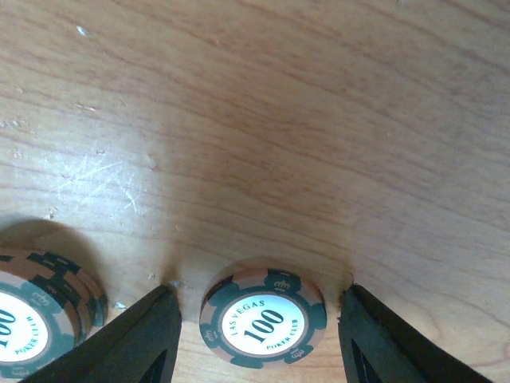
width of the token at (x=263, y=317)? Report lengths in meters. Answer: Approximately 0.038 m
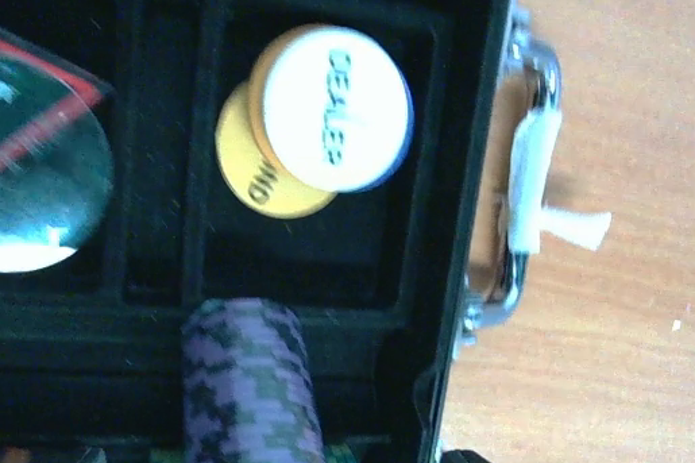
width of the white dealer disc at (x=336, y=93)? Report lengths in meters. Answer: Approximately 0.049 m
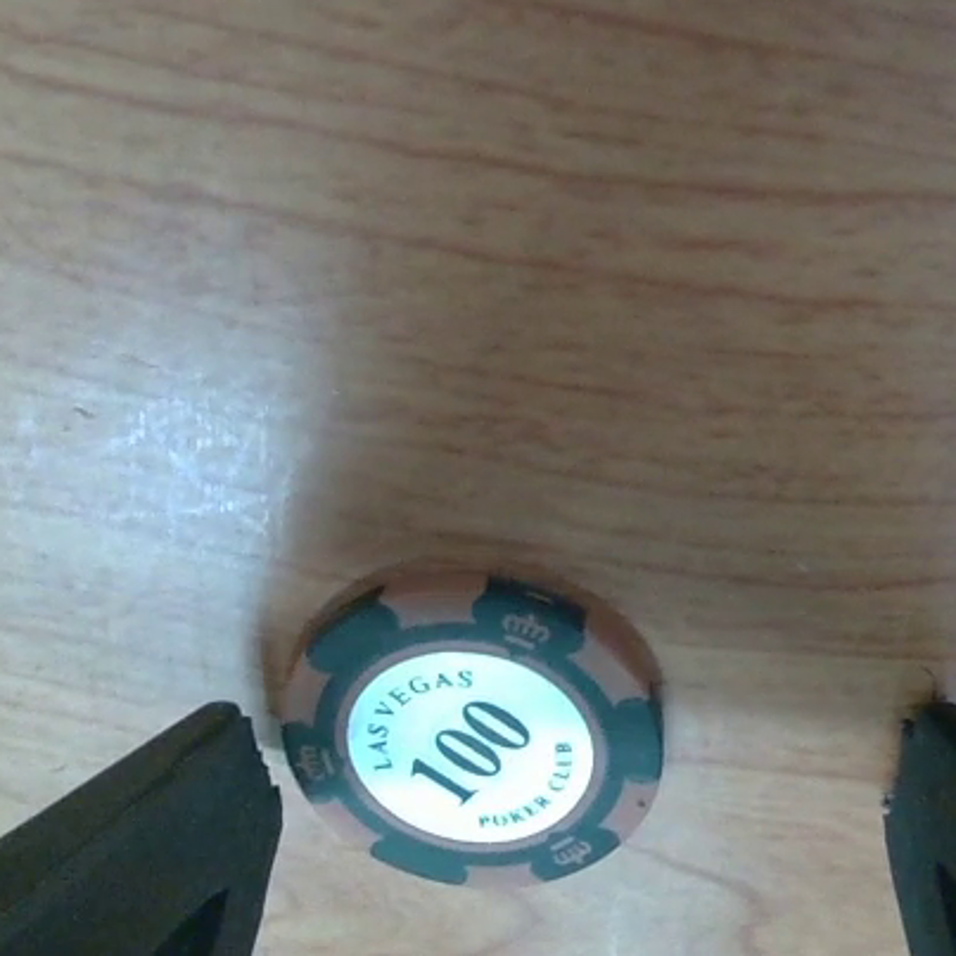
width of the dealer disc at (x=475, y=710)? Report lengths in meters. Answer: Approximately 0.039 m
